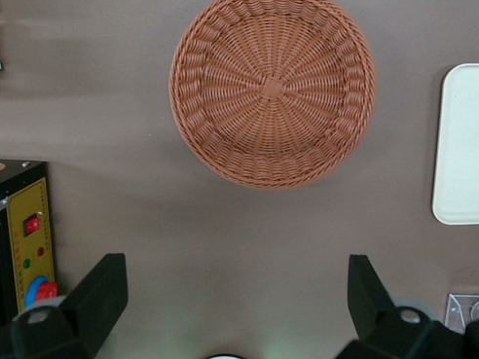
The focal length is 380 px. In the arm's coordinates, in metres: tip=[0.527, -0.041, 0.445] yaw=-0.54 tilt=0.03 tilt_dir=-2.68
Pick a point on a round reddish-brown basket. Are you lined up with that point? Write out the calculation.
Round reddish-brown basket: at (273, 76)
Going straight down, the gripper lands at: (263, 120)
Error right in the image ≈ 0.017 m
Error up in the image ≈ 0.067 m
Image right, in the arm's axes = (cos(yaw), sin(yaw)) = (cos(-0.54), sin(-0.54)) = (0.858, -0.514)
Image up, in the arm's axes = (-sin(yaw), cos(yaw)) = (0.514, 0.858)
Move = error right × image right + error up × image up = 0.017 × (0.858, -0.514) + 0.067 × (0.514, 0.858) = (0.049, 0.049) m
Goal = tip + move = (0.527, -0.041) + (0.049, 0.049) = (0.576, 0.008) m
Length of the move = √(0.049² + 0.049²) = 0.069 m
Lined up (within 0.02 m)? 0.069 ≥ 0.02, so no
